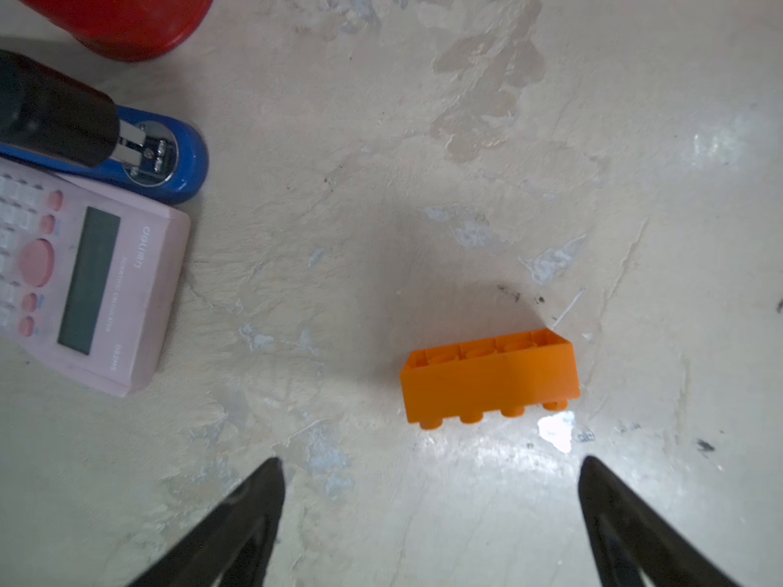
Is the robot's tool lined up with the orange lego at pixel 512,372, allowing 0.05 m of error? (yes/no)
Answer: Yes.
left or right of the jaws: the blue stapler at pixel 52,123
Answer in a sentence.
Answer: Relative to the end effector, the blue stapler at pixel 52,123 falls on the left.
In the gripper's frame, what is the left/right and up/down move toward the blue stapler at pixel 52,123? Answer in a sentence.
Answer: To center the blue stapler at pixel 52,123 on the tool axis, the gripper moves 12.4 cm to the left and 8.4 cm up.
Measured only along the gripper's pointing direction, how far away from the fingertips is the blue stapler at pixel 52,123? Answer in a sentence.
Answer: In the pointing direction, the distance still to close between the jaws and the blue stapler at pixel 52,123 is 5.6 cm.
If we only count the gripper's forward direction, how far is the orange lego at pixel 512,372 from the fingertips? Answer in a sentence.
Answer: Along the gripper's pointing direction, the orange lego at pixel 512,372 lies ahead of the fingertips by 3.0 cm.
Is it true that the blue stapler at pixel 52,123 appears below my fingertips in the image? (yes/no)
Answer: No.
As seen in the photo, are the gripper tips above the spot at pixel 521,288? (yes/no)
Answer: No.
